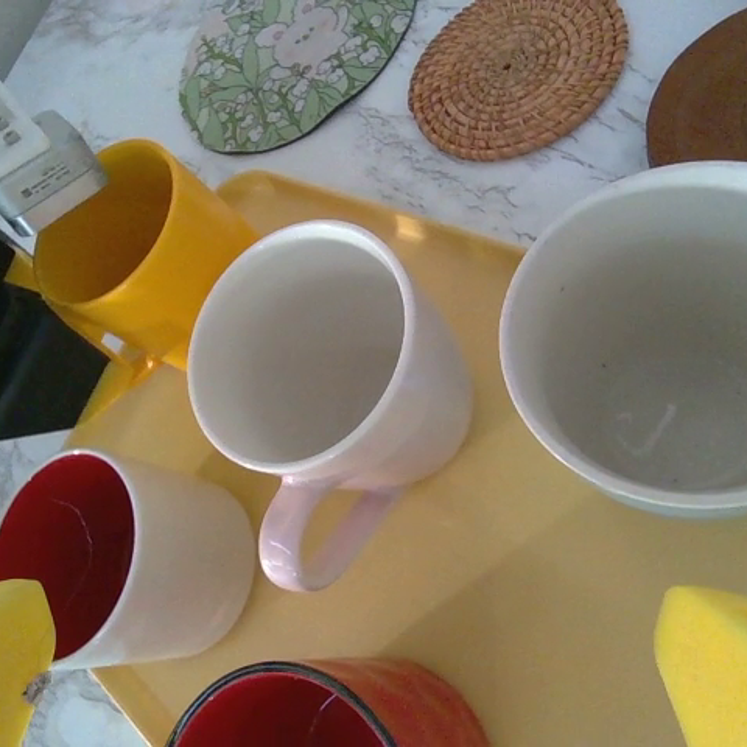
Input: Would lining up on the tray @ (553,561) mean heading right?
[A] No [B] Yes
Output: [B] Yes
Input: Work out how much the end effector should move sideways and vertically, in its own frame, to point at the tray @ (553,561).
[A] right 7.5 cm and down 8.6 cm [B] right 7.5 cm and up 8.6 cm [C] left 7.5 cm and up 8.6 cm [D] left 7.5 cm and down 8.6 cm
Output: [A] right 7.5 cm and down 8.6 cm
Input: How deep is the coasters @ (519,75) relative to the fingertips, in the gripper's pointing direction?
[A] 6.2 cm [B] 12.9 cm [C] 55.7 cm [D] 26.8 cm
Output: [D] 26.8 cm
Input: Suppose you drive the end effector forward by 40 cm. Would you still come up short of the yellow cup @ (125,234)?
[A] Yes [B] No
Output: [B] No
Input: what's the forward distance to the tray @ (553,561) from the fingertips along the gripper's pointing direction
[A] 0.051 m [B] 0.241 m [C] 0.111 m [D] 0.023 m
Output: [C] 0.111 m
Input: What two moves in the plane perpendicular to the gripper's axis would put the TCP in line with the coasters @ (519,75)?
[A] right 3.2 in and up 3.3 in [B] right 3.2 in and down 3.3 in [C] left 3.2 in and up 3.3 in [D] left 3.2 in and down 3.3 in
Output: [A] right 3.2 in and up 3.3 in
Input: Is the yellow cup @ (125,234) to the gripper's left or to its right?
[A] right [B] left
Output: [B] left
